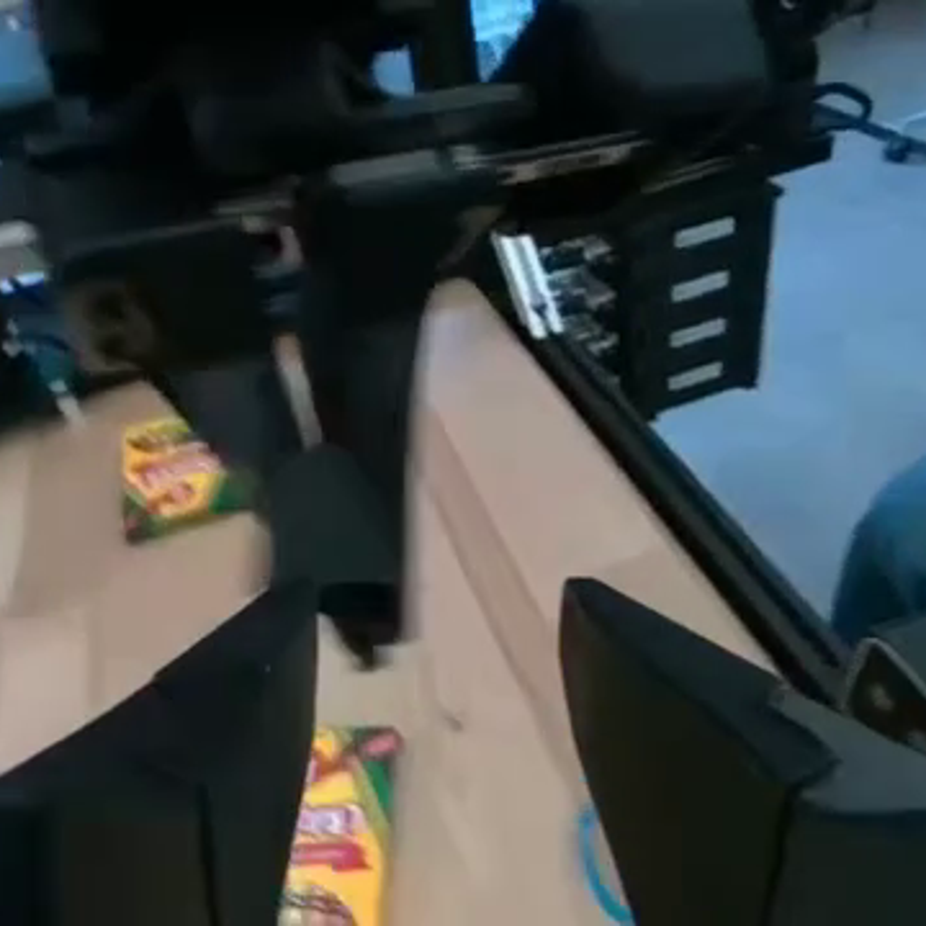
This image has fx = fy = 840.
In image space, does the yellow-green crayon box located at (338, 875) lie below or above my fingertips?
Below.
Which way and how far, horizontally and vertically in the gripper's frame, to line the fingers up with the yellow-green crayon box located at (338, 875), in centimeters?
Left by 1.8 centimeters / down by 17.9 centimeters.
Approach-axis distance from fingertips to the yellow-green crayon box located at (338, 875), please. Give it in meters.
0.131 meters.
